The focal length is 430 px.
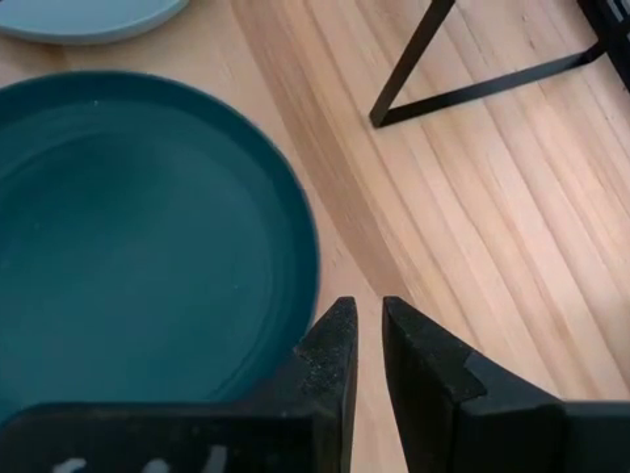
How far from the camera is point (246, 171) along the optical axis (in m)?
0.25

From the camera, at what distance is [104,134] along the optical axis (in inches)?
9.41

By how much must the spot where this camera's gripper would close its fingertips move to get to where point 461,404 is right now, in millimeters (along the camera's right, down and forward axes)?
(5, 4, -51)

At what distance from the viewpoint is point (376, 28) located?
0.976 ft

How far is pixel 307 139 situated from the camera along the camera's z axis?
0.27m

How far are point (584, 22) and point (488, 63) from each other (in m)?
0.11

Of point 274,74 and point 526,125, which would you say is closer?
point 274,74

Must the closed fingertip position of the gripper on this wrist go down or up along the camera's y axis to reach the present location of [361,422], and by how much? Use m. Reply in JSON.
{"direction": "down", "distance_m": 0.084}

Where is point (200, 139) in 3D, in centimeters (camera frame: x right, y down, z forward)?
(-6.5, -5.5, 24.6)

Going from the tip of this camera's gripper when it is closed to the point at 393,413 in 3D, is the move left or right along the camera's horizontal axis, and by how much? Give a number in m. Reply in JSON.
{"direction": "right", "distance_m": 0.029}

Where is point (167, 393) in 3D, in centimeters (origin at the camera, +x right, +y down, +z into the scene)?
(-7.4, 7.9, 21.7)

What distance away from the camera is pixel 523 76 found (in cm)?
31.0

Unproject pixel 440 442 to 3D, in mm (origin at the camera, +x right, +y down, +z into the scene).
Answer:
(20, 32, 65)

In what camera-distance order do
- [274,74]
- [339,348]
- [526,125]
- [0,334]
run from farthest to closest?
[526,125]
[274,74]
[0,334]
[339,348]

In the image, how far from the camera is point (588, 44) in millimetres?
330

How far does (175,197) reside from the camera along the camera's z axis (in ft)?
0.79

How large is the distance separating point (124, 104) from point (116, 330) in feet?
0.40

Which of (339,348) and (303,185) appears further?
(303,185)

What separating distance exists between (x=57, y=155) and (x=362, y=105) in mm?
182

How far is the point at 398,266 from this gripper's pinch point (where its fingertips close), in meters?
0.15

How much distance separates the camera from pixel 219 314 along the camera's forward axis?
231mm

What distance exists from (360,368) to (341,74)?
0.19 m

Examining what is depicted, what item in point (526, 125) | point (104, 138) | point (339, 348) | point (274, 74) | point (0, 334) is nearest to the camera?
point (339, 348)

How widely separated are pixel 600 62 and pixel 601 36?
21 millimetres

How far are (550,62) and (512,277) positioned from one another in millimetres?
175

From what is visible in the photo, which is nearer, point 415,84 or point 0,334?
point 0,334

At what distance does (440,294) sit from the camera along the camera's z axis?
0.852 ft
